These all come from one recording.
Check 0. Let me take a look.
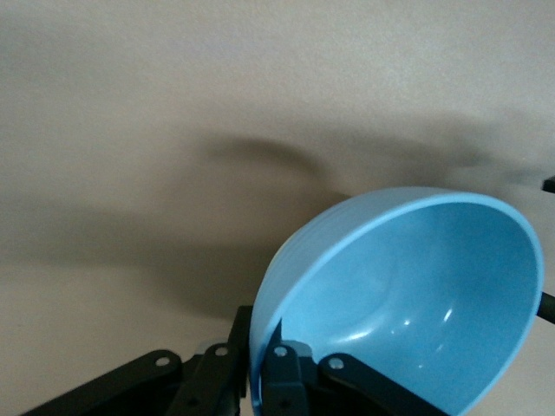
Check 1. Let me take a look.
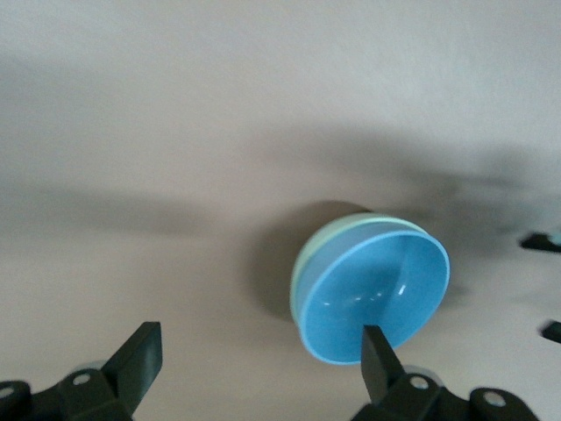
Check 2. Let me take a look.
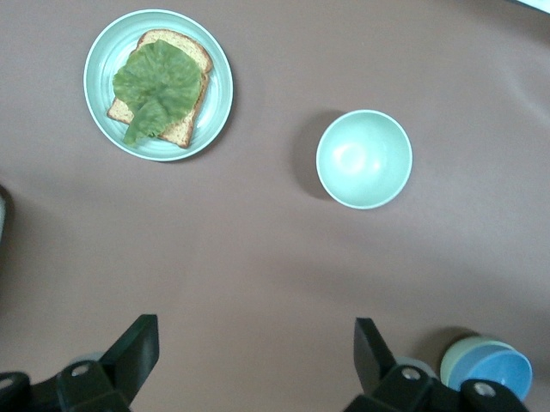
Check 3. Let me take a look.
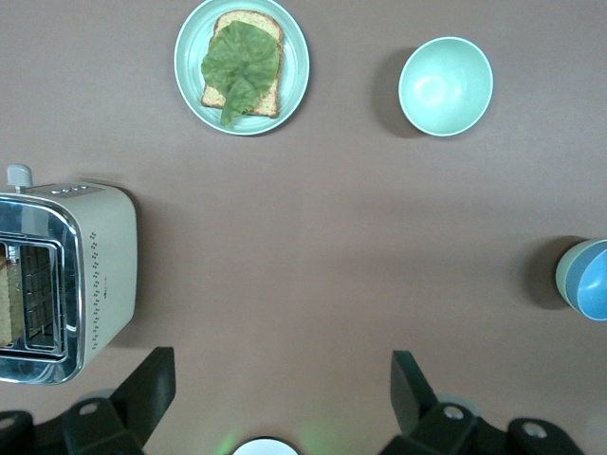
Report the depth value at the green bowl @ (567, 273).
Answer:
roughly 23 inches
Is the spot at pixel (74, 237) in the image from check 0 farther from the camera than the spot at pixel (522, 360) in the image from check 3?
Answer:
no
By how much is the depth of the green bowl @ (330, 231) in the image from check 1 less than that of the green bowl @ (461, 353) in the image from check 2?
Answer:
10 inches
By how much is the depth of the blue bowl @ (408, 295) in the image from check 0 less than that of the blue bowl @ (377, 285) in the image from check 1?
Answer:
5 inches
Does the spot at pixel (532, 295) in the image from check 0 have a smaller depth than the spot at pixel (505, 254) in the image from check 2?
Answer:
yes
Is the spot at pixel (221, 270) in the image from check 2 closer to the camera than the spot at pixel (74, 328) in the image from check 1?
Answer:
no
